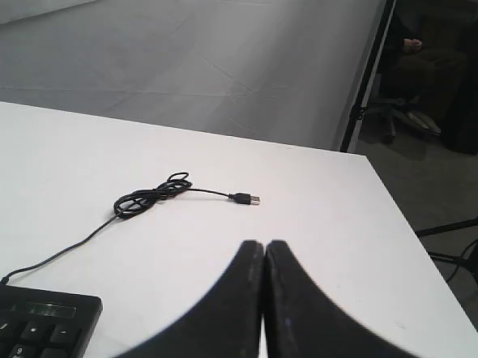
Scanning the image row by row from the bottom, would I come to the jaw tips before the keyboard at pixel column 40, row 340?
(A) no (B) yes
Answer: (A)
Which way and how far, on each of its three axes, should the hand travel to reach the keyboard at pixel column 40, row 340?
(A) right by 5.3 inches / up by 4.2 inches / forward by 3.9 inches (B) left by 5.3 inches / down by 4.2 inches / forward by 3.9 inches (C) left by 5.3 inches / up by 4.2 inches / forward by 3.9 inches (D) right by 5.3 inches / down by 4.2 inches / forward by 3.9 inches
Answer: (B)
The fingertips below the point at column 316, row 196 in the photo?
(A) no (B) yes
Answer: (B)
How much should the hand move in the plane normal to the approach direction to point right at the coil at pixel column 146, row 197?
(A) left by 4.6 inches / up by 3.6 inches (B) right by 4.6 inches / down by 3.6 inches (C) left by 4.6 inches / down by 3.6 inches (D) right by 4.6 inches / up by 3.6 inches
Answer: (C)
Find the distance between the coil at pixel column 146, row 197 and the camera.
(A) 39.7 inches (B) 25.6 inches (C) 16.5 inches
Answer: (C)
